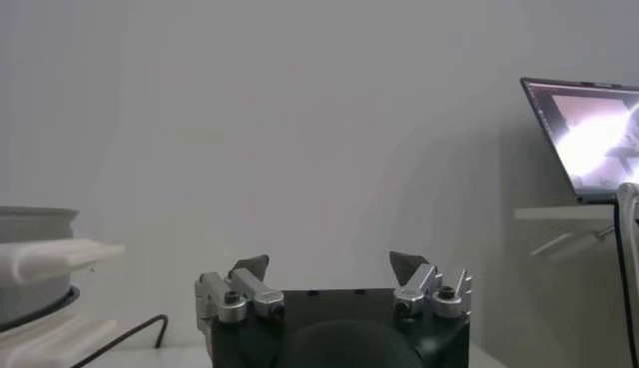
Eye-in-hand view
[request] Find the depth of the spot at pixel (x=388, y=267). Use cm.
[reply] 59.7
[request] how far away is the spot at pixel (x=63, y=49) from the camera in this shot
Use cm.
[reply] 54.2
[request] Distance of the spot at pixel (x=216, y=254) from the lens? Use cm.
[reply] 55.5
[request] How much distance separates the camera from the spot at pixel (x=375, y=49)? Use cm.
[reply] 61.6
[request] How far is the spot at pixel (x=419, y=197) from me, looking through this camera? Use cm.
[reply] 61.4
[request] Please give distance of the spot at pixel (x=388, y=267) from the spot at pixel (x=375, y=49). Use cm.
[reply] 40.4
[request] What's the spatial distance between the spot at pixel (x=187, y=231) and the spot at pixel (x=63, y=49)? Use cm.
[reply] 36.5
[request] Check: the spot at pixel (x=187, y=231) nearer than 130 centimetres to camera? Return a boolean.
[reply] true
